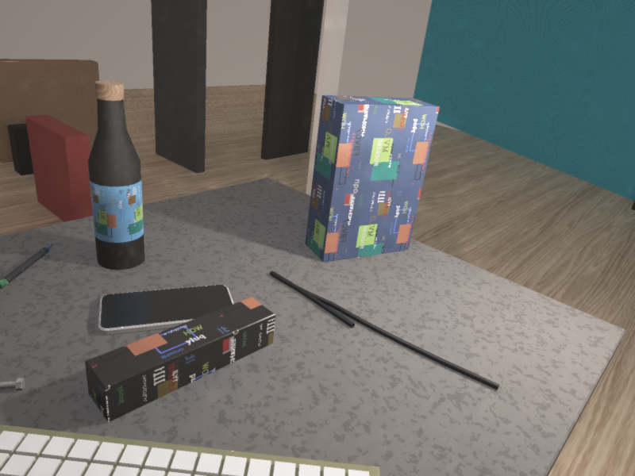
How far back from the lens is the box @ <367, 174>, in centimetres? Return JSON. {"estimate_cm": 67.5}
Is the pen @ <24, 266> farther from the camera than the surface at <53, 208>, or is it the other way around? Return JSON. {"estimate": "surface at <53, 208>"}
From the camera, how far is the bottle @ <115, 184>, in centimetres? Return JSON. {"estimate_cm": 57.6}
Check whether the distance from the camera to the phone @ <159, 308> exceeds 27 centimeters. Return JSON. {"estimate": true}
